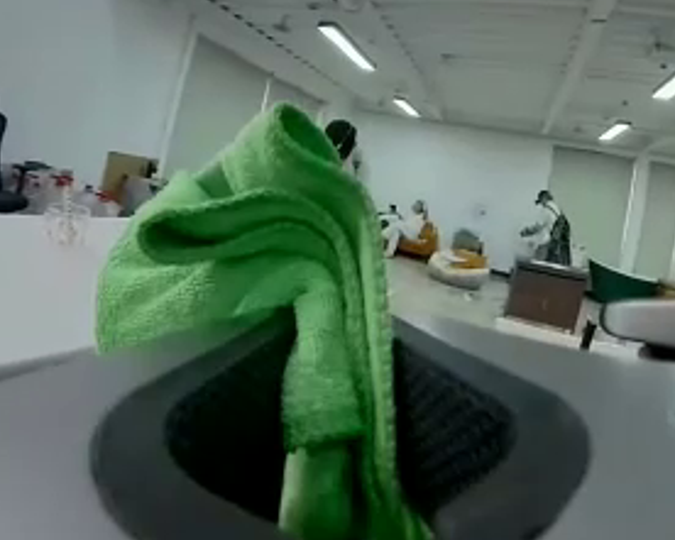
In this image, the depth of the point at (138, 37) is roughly 2.72 metres.
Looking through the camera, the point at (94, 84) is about 2.59 metres away.
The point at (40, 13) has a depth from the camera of 1.92 metres.
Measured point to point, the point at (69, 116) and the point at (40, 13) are 0.91 metres apart.
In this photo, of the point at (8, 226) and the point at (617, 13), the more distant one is the point at (617, 13).
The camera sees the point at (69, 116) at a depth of 2.54 metres.
